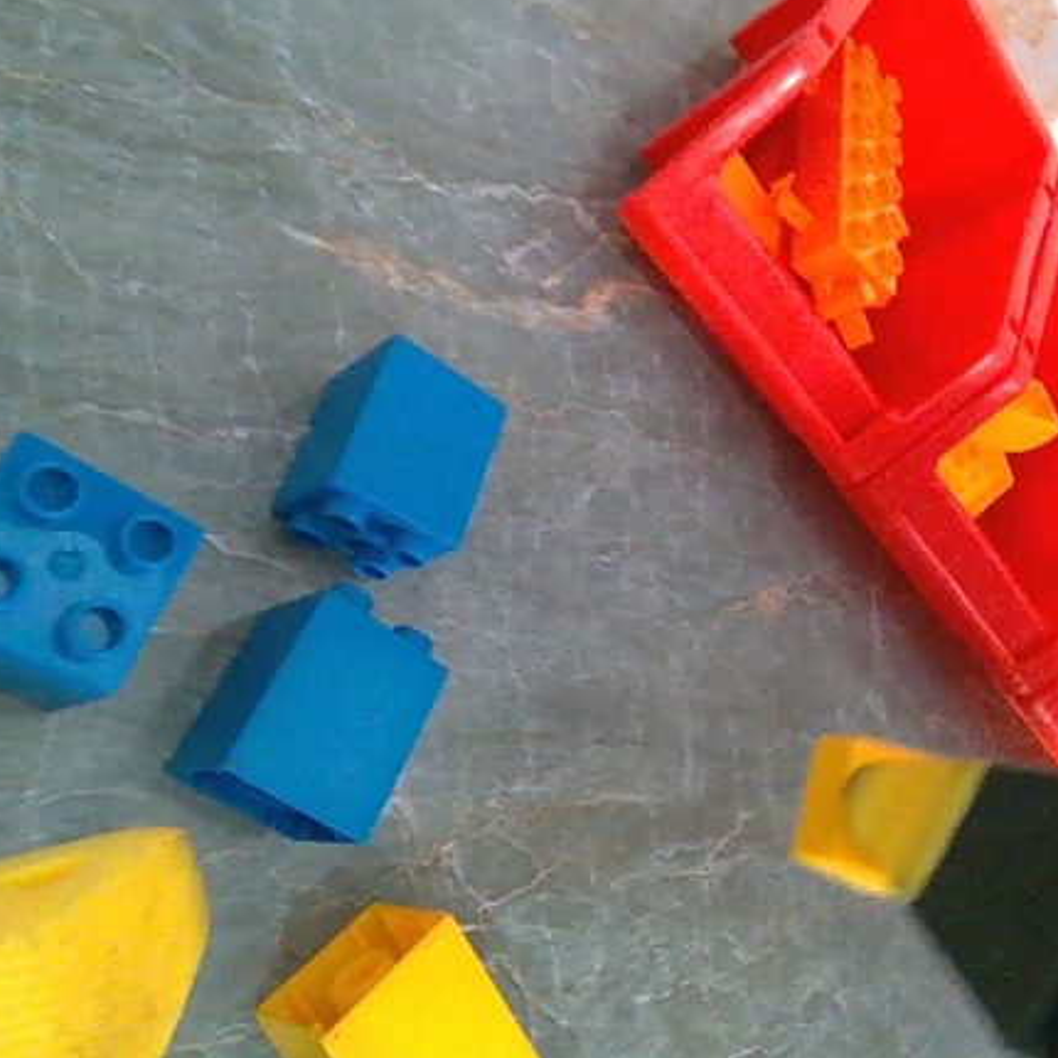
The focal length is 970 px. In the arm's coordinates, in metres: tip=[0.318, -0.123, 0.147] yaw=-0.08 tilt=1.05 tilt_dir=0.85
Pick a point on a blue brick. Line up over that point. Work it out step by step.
Blue brick: at (38, 599)
Going straight down, the gripper lands at: (165, 853)
Offset right in the picture: about -0.037 m
Offset up in the picture: about 0.037 m
Picture right, in the arm's axes = (cos(yaw), sin(yaw)) = (cos(-0.08), sin(-0.08)) = (0.997, -0.080)
Picture up, in the arm's axes = (-sin(yaw), cos(yaw)) = (0.080, 0.997)
Move = offset right * picture right + offset up * picture up = -0.037 * (0.997, -0.080) + 0.037 * (0.080, 0.997) = (-0.034, 0.040) m
Target = tip + move = (0.318, -0.123) + (-0.034, 0.040) = (0.284, -0.083) m
Distance to move = sqrt((-0.034)^2 + 0.040^2) = 0.052 m
Lined up to begin with (within 0.02 m)? 0.052 >= 0.02, so no
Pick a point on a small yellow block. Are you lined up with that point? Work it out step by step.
Small yellow block: at (392, 1014)
Going straight down, the gripper lands at: (165, 853)
Offset right in the picture: about 0.033 m
Offset up in the picture: about -0.028 m
Picture right, in the arm's axes = (cos(yaw), sin(yaw)) = (cos(-0.08), sin(-0.08)) = (0.997, -0.080)
Picture up, in the arm's axes = (-sin(yaw), cos(yaw)) = (0.080, 0.997)
Move = offset right * picture right + offset up * picture up = 0.033 * (0.997, -0.080) + (-0.028) * (0.080, 0.997) = (0.031, -0.031) m
Target = tip + move = (0.318, -0.123) + (0.031, -0.031) = (0.349, -0.154) m
Distance to move = sqrt(0.031^2 + (-0.031)^2) = 0.044 m
Lined up (within 0.02 m)? 0.044 >= 0.02, so no
